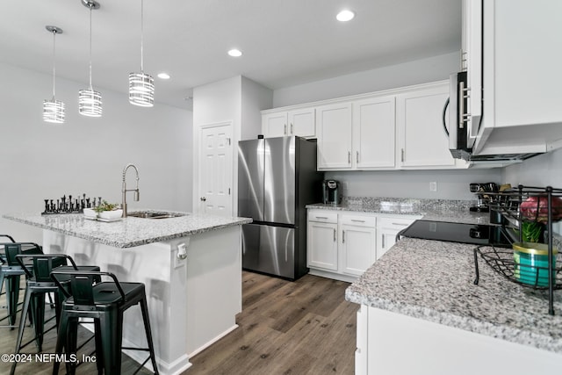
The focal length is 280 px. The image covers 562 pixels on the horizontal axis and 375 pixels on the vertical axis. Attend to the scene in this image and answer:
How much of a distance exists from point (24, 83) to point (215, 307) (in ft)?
13.6

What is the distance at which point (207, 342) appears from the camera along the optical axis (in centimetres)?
208

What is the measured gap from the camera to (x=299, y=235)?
357 cm

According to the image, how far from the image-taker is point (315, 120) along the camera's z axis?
3.85 meters

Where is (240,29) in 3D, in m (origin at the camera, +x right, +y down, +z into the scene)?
(-0.41, -1.59, 2.79)

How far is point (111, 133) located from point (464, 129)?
519 centimetres

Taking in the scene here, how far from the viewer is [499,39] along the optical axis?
0.70 meters

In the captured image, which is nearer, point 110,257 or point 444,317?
point 444,317

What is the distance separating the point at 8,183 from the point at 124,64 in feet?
7.14

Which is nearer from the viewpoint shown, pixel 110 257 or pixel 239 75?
pixel 110 257

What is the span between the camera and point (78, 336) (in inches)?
86.5

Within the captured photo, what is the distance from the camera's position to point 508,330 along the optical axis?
617mm

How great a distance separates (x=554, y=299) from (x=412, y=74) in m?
3.41

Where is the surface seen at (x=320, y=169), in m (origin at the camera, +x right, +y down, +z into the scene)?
(0.56, -0.25, 3.88)

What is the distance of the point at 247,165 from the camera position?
386 cm

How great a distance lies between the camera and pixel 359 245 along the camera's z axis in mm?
3299

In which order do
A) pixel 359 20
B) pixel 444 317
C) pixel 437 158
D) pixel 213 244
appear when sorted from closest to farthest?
pixel 444 317
pixel 213 244
pixel 359 20
pixel 437 158

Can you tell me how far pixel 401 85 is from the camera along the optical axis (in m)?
3.59

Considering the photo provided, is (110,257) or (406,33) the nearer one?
(110,257)

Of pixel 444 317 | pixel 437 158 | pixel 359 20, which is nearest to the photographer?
pixel 444 317

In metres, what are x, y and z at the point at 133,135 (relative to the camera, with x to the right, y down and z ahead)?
(-2.70, -0.95, 5.07)

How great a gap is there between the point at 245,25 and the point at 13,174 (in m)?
3.64

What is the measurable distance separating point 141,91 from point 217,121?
7.17ft
